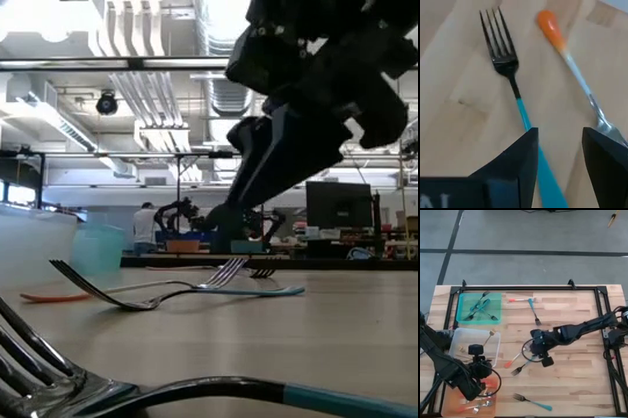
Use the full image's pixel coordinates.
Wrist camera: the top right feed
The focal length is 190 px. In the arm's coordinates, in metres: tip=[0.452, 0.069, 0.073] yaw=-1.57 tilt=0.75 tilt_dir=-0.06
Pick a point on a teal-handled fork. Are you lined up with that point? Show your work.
Teal-handled fork: at (517, 97)
Spot straight below the gripper: (554, 153)
Error right in the picture ≈ -0.035 m
Error up in the picture ≈ 0.051 m
Picture right, in the arm's axes = (cos(yaw), sin(yaw)) = (cos(-1.57), sin(-1.57)) = (0.001, -1.000)
Picture up, in the arm's axes = (-sin(yaw), cos(yaw)) = (1.000, 0.001)
Move = error right × picture right + error up × picture up = -0.035 × (0.001, -1.000) + 0.051 × (1.000, 0.001) = (0.051, 0.035) m
Target = tip + move = (0.452, 0.069) + (0.051, 0.035) = (0.503, 0.104) m
Length of the move = √(0.051² + 0.035²) = 0.062 m
Lined up (within 0.02 m)? 0.062 ≥ 0.02, so no
